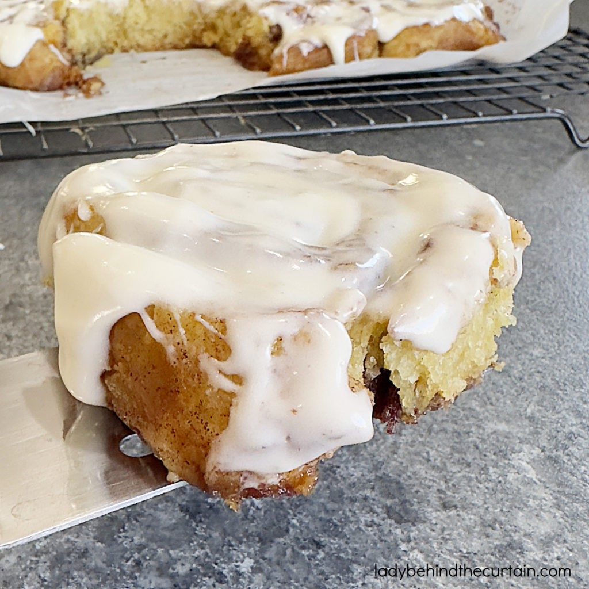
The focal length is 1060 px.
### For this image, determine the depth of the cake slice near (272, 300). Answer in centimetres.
18.8 cm

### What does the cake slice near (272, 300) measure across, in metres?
0.085 m

